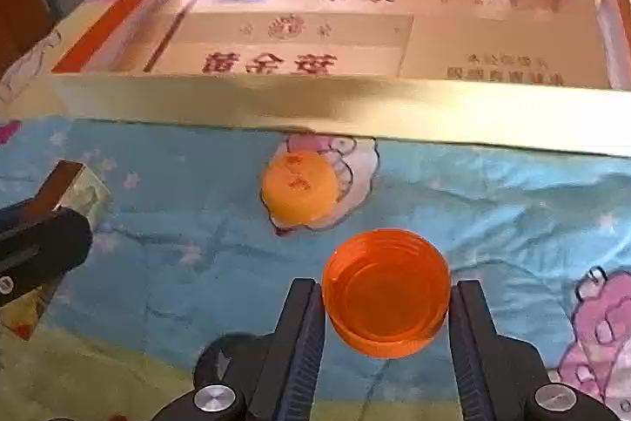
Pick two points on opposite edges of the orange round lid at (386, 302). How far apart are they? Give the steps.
Actual span ≈ 3.1 cm
Endpoints: (386, 228), (386, 359)
Span in the image = 359 − 228 = 131 px
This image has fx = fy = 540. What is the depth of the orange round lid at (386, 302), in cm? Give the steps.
Distance = focal length × actual span ÷ span in the image = 540 × 3.1 ÷ 131 = 12.8 cm
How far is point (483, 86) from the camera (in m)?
0.20
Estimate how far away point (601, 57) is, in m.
0.26
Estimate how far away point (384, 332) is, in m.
0.12
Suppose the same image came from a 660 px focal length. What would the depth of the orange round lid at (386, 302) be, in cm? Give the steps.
Distance = focal length × actual span ÷ span in the image = 660 × 3.1 ÷ 131 = 15.6 cm
